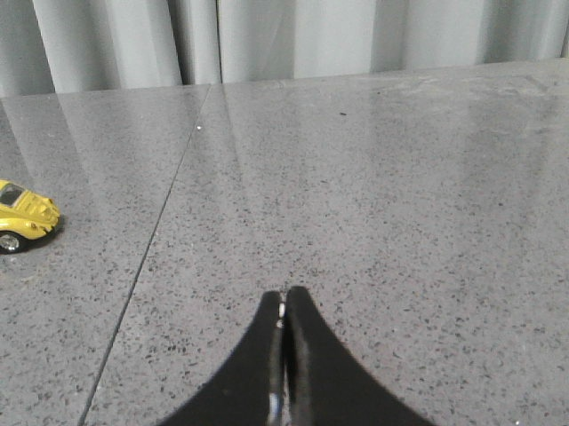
how far from the car located at (28, 213) are the gripper tips right now Answer: Approximately 237 millimetres
